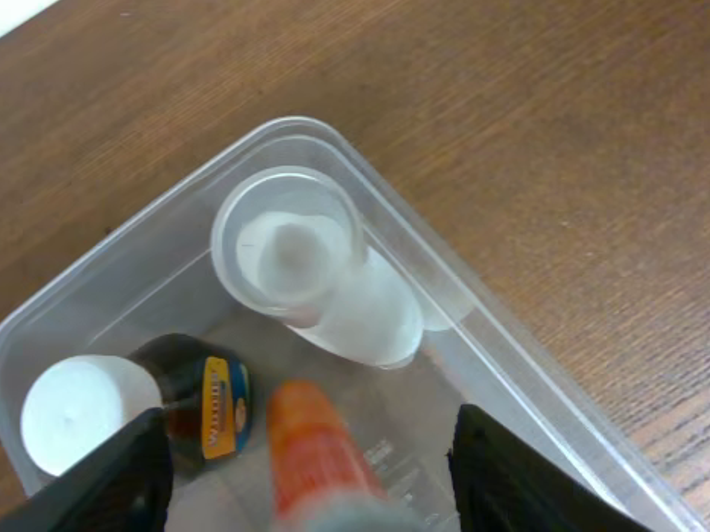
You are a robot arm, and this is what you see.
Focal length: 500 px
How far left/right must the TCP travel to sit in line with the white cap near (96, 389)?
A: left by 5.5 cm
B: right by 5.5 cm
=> A
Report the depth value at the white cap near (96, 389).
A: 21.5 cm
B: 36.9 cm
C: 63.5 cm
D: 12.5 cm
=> D
